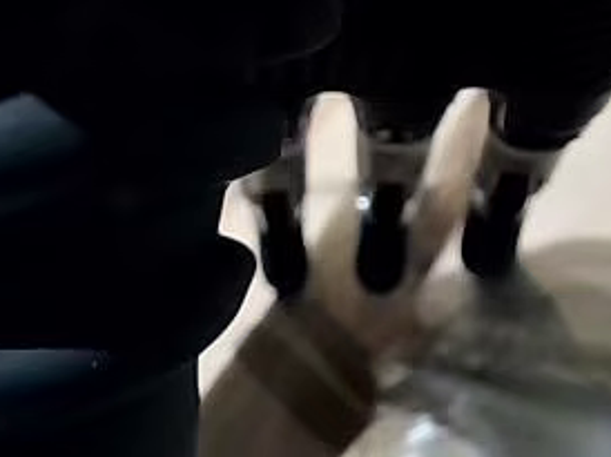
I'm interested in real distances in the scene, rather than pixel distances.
The spot at (72,415) and the spot at (502,279) are 201 mm apart.
From where the picture was taken, the spot at (72,415) is about 64 mm away.
Along the optical axis, the spot at (502,279) is offset behind the spot at (27,96) by 188 mm.
Comparing the spot at (208,183) and the spot at (480,268), the smaller distance from the camera belongs to the spot at (208,183).
